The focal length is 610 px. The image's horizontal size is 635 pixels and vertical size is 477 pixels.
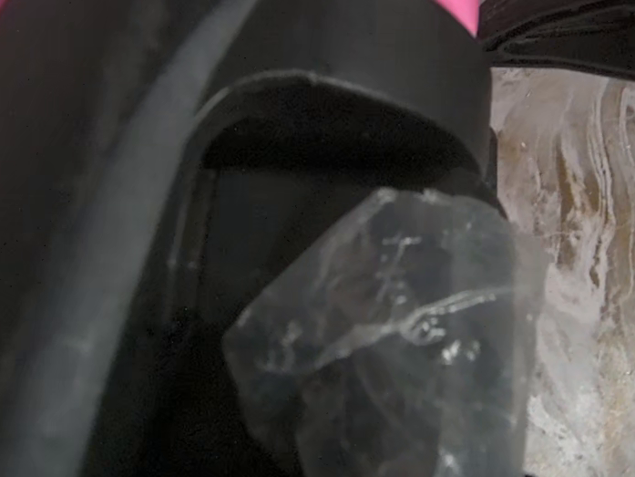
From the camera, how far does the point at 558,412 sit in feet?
0.98

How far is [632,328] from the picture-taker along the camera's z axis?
306 millimetres

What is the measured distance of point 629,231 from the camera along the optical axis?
0.31 m

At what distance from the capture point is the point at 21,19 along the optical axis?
0.06 m

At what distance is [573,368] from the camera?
11.91 inches

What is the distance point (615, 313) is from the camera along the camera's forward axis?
306mm

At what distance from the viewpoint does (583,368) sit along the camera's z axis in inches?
11.90

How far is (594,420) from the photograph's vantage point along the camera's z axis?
0.30 meters

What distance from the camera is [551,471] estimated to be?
0.30m
